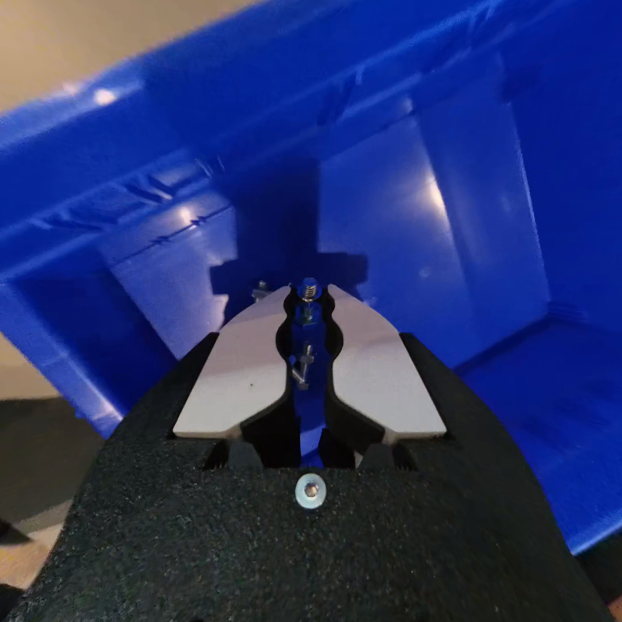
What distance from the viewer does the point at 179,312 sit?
0.157 meters

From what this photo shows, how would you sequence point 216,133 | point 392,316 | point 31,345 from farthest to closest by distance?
1. point 392,316
2. point 31,345
3. point 216,133

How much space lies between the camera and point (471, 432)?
2.44 inches

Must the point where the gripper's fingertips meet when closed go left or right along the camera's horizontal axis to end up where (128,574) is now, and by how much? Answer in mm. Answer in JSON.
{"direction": "left", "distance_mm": 27}

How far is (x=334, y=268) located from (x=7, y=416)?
0.215m

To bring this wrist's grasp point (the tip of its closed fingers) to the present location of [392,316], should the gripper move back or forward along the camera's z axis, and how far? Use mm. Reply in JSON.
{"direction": "forward", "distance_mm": 41}

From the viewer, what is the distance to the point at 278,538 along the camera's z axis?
1.67 inches

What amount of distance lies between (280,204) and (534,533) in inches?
6.18

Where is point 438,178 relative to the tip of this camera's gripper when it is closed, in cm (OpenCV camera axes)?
(8.1, -7.4, 2.3)

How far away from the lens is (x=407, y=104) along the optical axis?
0.132m

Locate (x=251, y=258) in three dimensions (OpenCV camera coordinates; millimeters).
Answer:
(-35, -32, 156)

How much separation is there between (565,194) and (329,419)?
201 millimetres

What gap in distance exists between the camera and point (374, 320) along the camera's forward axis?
99mm

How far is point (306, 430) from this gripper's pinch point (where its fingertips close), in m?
0.113

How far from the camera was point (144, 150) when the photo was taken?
0.067 meters

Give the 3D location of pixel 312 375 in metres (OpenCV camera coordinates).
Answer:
(0.001, 0.046, 0.184)

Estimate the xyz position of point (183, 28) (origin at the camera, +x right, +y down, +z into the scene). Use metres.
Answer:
(-0.063, -0.139, 0.128)

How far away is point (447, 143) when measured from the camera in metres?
0.161

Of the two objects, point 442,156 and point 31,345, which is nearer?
point 31,345

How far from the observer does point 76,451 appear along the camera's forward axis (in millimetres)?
167

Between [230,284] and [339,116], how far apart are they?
0.102 m

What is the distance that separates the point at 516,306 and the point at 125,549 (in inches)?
9.74

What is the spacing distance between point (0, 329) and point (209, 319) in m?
0.084

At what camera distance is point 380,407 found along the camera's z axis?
0.222 ft

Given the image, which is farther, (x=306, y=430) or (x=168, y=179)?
(x=306, y=430)

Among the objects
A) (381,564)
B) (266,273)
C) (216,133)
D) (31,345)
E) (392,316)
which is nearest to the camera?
(381,564)
